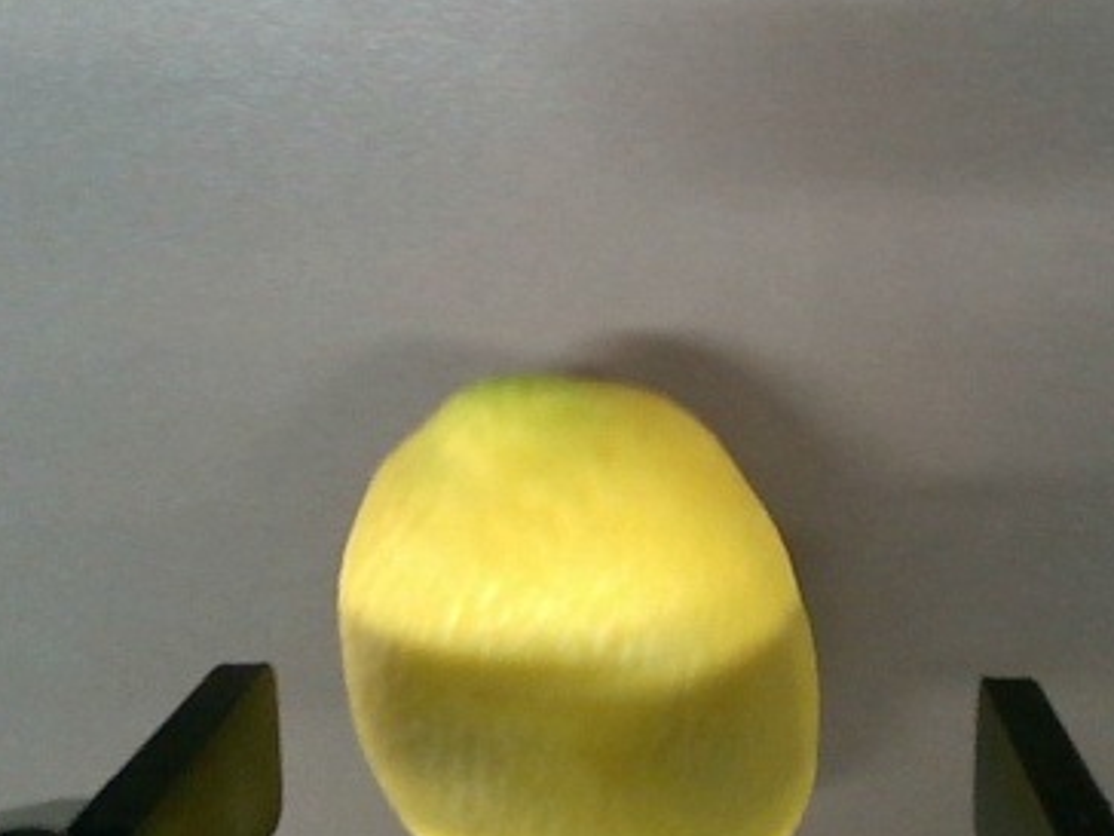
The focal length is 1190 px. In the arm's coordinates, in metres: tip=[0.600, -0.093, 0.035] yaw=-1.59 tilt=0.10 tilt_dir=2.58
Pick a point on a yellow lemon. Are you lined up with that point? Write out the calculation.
Yellow lemon: at (583, 662)
Spot straight below the gripper: (629, 734)
Gap right in the picture ≈ -0.002 m
Gap up in the picture ≈ 0.020 m
Picture right, in the arm's axes = (cos(yaw), sin(yaw)) = (cos(-1.59), sin(-1.59)) = (-0.019, -1.000)
Picture up, in the arm's axes = (-sin(yaw), cos(yaw)) = (1.000, -0.019)
Move = gap right * picture right + gap up * picture up = -0.002 * (-0.019, -1.000) + 0.020 * (1.000, -0.019) = (0.020, 0.002) m
New position = tip + move = (0.600, -0.093) + (0.020, 0.002) = (0.620, -0.091) m
Distance to move = sqrt(0.020^2 + 0.002^2) = 0.02010 m
Lined up (within 0.02 m)? 0.02010 >= 0.02, so no
